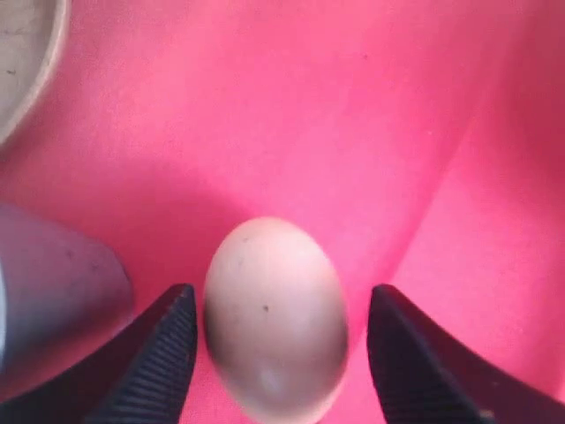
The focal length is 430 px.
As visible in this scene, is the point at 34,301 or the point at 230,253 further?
the point at 230,253

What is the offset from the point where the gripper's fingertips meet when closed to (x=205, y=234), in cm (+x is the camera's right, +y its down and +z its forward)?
(-2.9, -1.9, 3.8)

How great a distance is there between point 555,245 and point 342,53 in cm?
10.0

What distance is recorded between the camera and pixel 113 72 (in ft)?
0.57

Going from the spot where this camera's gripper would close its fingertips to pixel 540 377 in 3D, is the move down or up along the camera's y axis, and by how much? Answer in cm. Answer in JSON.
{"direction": "down", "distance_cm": 2.4}

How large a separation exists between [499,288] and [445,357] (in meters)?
0.08

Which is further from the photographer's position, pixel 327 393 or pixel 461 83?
pixel 461 83

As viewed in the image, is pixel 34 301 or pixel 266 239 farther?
pixel 266 239

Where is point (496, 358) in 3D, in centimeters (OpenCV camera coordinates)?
(6.9, 5.2, 14.1)

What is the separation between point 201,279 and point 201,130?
0.182 ft

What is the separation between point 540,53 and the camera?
15.8cm

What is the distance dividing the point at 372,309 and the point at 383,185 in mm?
54

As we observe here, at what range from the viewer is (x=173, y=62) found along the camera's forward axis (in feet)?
0.56

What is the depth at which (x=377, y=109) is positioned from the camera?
16.0 cm

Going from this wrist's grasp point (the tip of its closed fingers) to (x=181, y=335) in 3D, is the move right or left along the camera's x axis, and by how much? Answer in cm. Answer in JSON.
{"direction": "left", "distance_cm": 2.5}

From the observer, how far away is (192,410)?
14.6cm

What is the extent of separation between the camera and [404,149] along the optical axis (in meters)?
0.16

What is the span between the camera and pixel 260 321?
0.11 metres

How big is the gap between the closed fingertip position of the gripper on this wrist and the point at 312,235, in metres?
0.04

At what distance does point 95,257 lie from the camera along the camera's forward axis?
0.427ft

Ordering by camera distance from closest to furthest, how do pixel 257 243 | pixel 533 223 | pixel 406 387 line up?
pixel 406 387 → pixel 257 243 → pixel 533 223

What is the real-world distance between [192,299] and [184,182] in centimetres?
6.1

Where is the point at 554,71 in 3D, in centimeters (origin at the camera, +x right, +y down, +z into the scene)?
(9.8, -4.4, 15.6)

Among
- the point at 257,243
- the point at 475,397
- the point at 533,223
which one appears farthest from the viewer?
the point at 533,223

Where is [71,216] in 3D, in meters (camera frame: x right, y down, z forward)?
(-0.078, 0.008, 0.163)

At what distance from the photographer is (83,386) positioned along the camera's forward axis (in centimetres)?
7.0

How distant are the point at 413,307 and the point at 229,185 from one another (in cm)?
8.3
